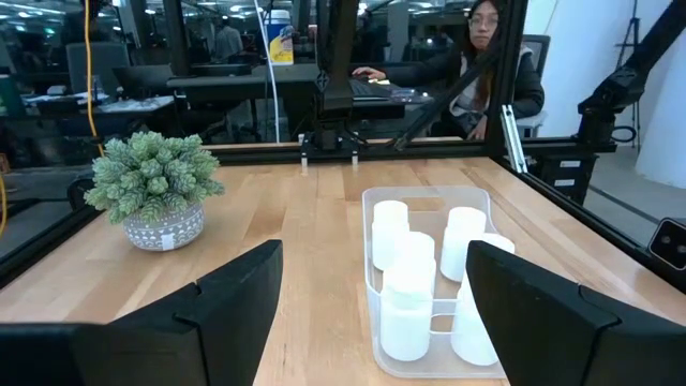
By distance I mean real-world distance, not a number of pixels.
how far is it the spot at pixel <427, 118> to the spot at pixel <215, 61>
34.5 inches
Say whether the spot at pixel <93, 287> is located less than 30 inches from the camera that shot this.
yes
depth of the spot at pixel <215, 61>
48.9 inches
